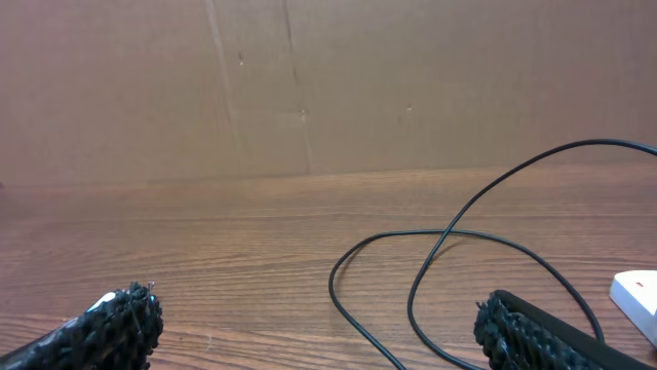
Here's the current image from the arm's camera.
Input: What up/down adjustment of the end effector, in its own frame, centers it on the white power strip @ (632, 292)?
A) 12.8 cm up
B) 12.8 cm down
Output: B
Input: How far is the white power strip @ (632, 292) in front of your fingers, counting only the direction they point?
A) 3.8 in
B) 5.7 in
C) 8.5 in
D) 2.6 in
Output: B
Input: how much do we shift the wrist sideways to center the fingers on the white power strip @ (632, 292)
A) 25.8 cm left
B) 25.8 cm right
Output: B
